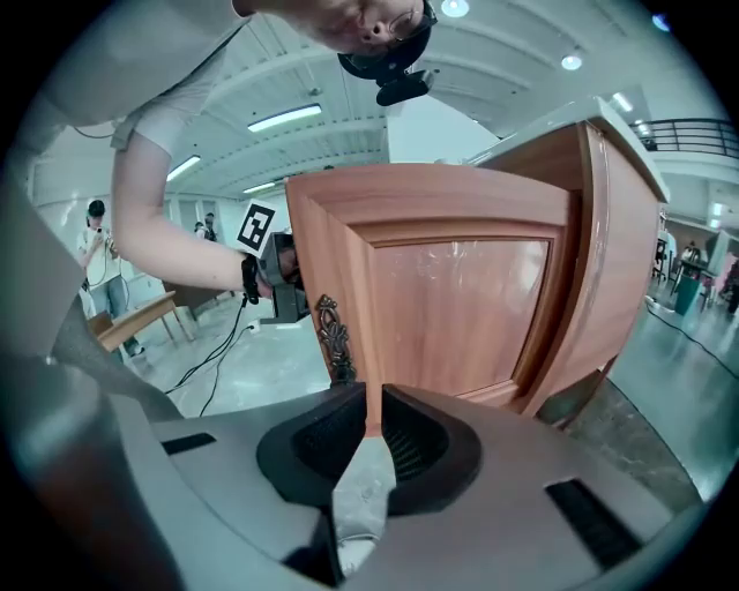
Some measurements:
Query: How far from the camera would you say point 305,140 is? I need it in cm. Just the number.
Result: 290
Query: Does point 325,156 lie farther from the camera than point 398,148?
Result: Yes
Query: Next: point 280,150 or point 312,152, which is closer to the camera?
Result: point 280,150
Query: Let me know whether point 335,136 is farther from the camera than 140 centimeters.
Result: Yes
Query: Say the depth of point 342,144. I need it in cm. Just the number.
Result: 344
